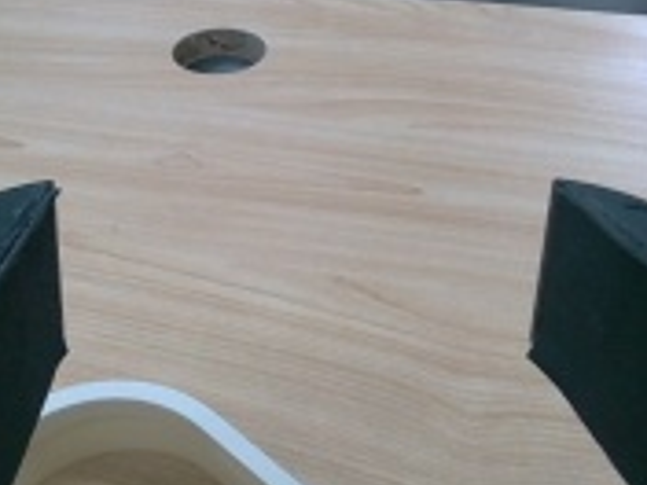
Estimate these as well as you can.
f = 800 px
The estimated depth of the point at column 523, row 336 from the camera is 27.4 cm.
Straight-line distance, the point at column 20, row 141 to the point at column 148, row 141: 6.0 cm.
Seen from the camera, the point at column 148, row 141 lies at a depth of 35.0 cm.
The distance from the camera to the point at column 637, row 424 is 8.8 cm.
The estimated depth of the point at column 20, row 141 from the camera is 35.0 cm.
Of the point at column 523, row 1 and the point at column 101, row 112, the more remote from the camera is the point at column 523, row 1.
